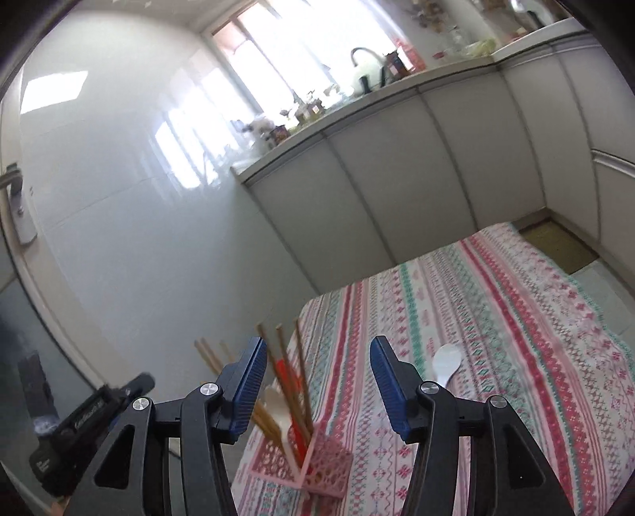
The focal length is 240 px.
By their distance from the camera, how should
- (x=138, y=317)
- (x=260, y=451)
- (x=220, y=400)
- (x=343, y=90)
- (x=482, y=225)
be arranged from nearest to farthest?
(x=220, y=400) → (x=260, y=451) → (x=138, y=317) → (x=482, y=225) → (x=343, y=90)

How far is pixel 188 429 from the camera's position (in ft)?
0.177

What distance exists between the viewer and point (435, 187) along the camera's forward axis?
0.829m

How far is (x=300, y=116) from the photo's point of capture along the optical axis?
126.9 centimetres

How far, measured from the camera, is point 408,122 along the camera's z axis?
2.362ft

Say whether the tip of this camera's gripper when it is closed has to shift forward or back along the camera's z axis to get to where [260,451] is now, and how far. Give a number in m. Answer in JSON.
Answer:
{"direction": "forward", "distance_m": 0.100}

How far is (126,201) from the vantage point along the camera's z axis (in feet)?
1.569

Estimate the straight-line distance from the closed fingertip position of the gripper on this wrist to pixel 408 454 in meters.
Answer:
0.232

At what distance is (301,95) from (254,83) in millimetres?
381

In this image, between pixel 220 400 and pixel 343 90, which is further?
pixel 343 90

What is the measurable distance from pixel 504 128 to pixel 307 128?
0.792m

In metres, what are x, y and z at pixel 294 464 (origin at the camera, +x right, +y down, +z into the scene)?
(-0.028, 0.214, 0.222)

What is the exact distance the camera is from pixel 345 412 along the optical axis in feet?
1.123

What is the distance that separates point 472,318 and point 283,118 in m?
1.526

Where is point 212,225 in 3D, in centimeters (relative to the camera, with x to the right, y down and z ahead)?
(-35.9, -18.2, 75.5)

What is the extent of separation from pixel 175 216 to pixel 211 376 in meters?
0.469

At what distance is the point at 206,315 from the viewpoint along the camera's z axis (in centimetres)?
62.5

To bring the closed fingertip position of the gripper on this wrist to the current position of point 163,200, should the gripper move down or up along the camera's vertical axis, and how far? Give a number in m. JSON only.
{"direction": "up", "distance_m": 0.272}

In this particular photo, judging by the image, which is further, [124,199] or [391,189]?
[391,189]

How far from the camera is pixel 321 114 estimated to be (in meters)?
1.251

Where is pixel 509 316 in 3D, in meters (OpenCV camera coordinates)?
(0.299, 0.058, 0.295)

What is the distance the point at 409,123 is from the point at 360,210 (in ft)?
1.355

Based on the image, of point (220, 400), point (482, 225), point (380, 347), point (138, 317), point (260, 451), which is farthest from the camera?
point (482, 225)

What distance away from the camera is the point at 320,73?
3.799ft

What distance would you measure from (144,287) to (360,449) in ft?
1.842

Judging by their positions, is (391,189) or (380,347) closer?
(380,347)

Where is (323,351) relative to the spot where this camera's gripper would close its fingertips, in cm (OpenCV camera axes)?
(0.8, 11.4, 36.8)
